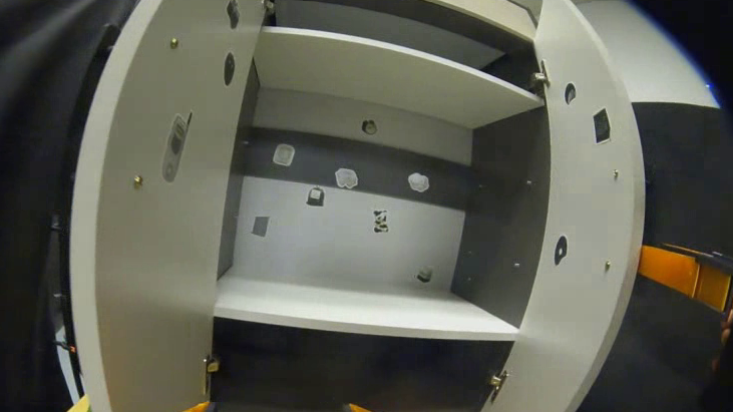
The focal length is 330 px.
Depth to the spot at pixel column 314, row 284, please. Answer in cm. Just the number.
=> 54.7
Depth estimate for the spot at pixel column 435, row 362, please. Answer in cm. Just the number.
=> 59.6
Is the spot at pixel column 526, row 405 less than 62 centimeters away from where the picture was taken? True or false?
=> True.
Where along the depth axis is the spot at pixel column 125, row 299, counting from the camera? Answer in cm. Just the number.
=> 11.9
what's the real distance the spot at pixel column 388, row 236 to the spot at pixel column 23, row 278
Answer in cm. Just the number.
=> 78.6
At what distance from the camera does the spot at pixel column 23, row 278 appear? Answer in cm. Just the number.
=> 34.4
